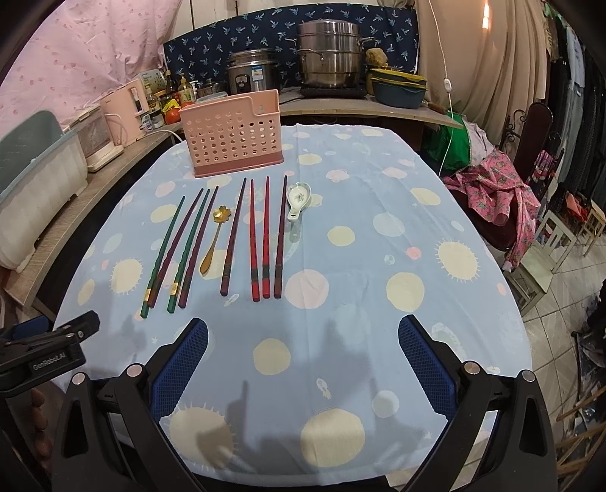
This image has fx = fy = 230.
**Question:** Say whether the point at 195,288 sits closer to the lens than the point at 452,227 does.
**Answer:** yes

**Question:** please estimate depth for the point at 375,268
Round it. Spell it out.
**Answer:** twenty-six centimetres

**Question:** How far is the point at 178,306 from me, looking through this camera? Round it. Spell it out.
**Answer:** twenty-three centimetres

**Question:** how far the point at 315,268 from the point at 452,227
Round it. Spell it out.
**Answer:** twenty-two centimetres

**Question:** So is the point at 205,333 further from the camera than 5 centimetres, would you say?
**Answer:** yes

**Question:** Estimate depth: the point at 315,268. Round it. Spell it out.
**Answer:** twenty-six centimetres

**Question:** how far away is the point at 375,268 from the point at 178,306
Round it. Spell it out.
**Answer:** twenty-three centimetres

